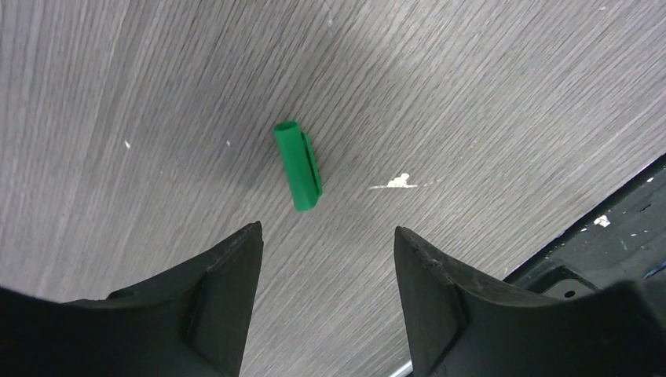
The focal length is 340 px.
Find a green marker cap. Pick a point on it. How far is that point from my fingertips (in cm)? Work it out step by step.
Where the fingertips would meet: pixel (327, 231), depth ≈ 14.9 cm
Green marker cap: pixel (294, 144), depth ≈ 14.6 cm
Forward = object depth − fingertip depth = 14.6 − 14.9 = -0.3 cm
Right of the fingertips ≈ -1.4 cm
Down from the fingertips ≈ -3.7 cm
Distance = √(forward² + right² + down²) = √((-0.3)² + (-1.4)² + (-3.7)²) = 4.0 cm
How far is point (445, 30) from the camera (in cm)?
13.1
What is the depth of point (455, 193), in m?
0.172
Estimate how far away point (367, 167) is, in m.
0.163
